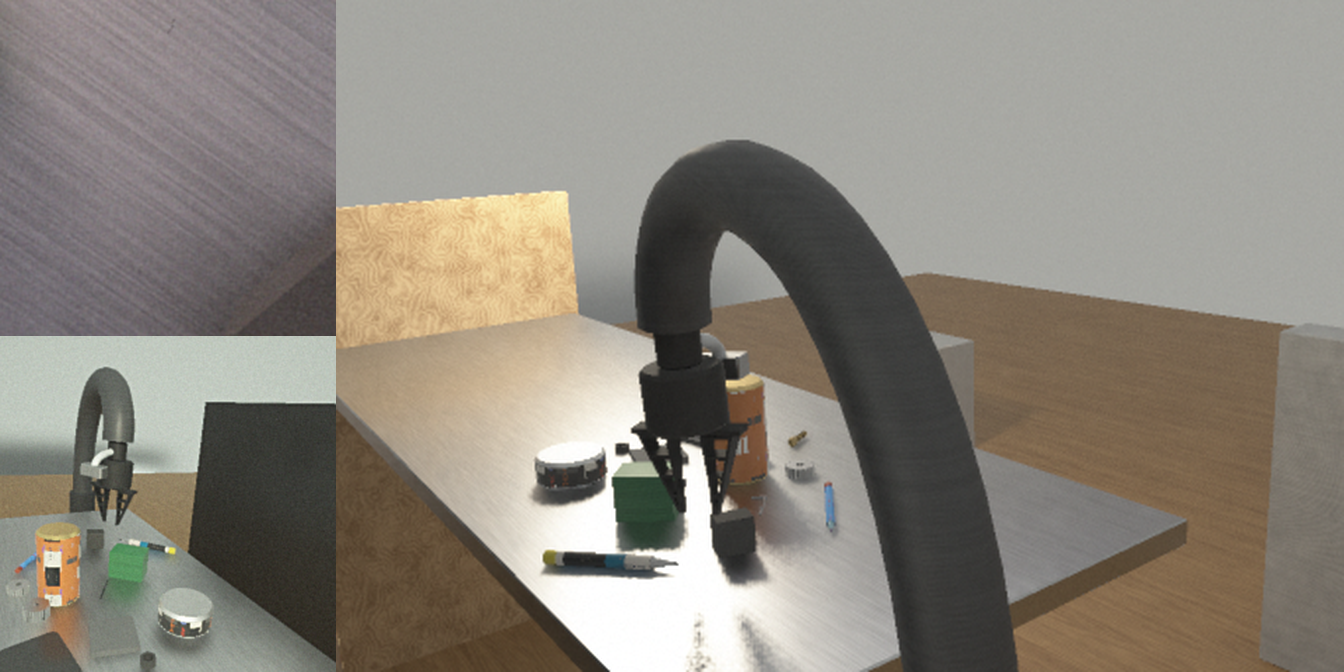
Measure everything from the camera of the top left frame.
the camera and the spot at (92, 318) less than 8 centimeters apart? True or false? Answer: False.
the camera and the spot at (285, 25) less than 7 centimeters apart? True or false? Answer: False.
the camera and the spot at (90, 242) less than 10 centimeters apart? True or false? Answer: False.
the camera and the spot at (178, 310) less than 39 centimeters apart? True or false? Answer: True.
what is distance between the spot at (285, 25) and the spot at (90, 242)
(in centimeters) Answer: 6.6 centimeters.
